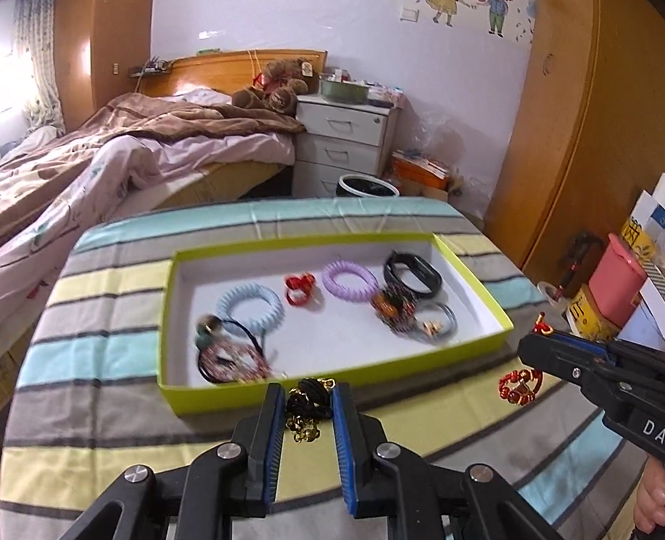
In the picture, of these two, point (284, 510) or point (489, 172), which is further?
point (489, 172)

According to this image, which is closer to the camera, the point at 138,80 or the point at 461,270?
the point at 461,270

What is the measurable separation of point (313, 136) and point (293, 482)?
133.2 centimetres

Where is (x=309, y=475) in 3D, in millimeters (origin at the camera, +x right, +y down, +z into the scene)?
(-12, 121, 152)

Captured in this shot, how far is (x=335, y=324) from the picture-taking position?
0.828 ft

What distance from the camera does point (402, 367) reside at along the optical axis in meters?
0.204

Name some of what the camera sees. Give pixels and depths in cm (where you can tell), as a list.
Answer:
- blue coil band (248, 303)
- pink container (615, 277)
- shallow green-rimmed box (469, 279): 29.3 cm
- black wristband (411, 269): 32.9 cm
- purple coil band (348, 277)

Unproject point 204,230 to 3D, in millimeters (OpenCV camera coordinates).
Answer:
(-154, -51, 348)

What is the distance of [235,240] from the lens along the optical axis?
1.113ft

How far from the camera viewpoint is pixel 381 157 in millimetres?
1270

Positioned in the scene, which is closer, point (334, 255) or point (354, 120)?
point (334, 255)

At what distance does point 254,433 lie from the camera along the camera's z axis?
8.3 centimetres

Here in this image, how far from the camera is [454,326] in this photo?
272mm

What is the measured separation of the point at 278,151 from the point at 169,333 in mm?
1092

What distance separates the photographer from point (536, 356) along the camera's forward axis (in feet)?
0.439

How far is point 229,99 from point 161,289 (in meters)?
1.543

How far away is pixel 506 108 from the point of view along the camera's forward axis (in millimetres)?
1289

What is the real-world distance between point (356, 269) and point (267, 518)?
237 mm
